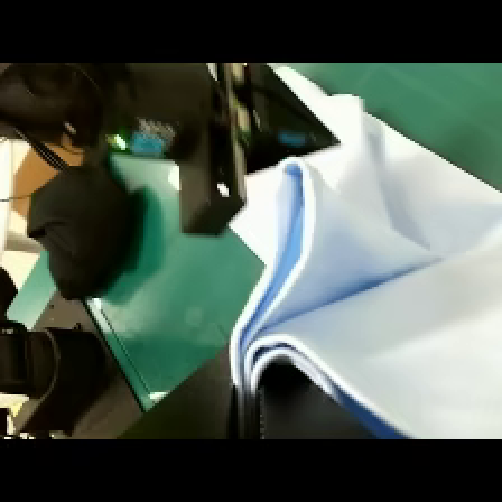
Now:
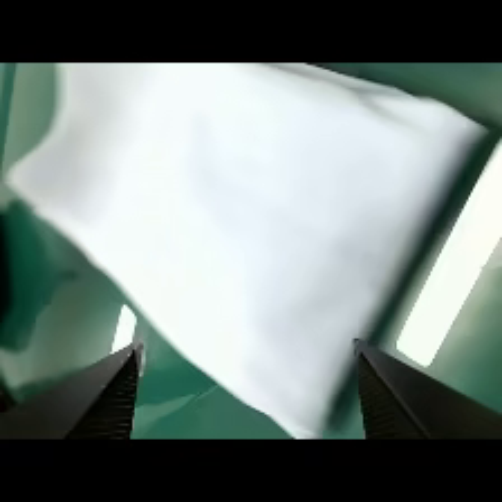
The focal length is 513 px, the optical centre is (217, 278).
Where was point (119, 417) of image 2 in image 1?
on the gripper
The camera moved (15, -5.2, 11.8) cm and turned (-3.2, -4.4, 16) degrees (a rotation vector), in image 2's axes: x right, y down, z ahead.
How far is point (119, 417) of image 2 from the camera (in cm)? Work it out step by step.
Match in image 1: it moves with the camera, so can't triangulate
Depth by eye ≈ 15.0 cm
